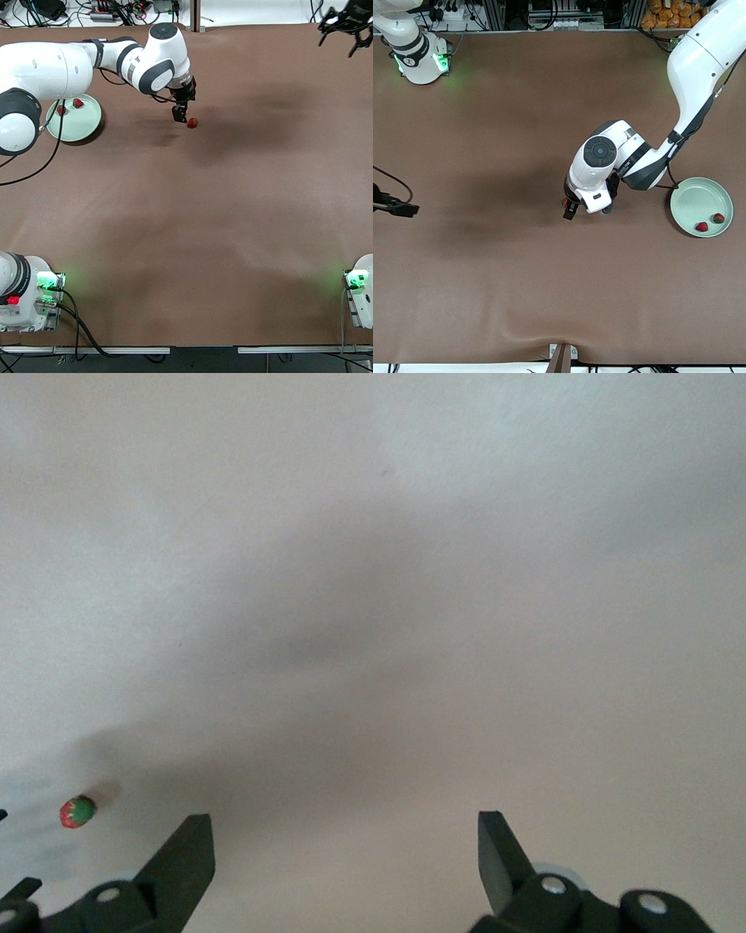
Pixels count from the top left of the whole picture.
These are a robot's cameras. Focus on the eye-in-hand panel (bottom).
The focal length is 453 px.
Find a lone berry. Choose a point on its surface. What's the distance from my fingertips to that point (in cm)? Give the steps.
Where the fingertips would meet: pixel (345, 819), depth: about 16.4 cm
Lone berry: pixel (77, 810), depth: about 50.0 cm
Forward = object depth - fingertip depth = 50.0 - 16.4 = 33.6 cm
Right of the fingertips: about -32.4 cm
Down from the fingertips: about 11.5 cm
Straight-line distance = sqrt(forward^2 + right^2 + down^2) = sqrt(33.6^2 + (-32.4)^2 + 11.5^2) = 48.1 cm
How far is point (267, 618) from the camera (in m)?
0.412
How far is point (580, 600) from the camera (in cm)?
37.6
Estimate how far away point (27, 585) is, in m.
0.425
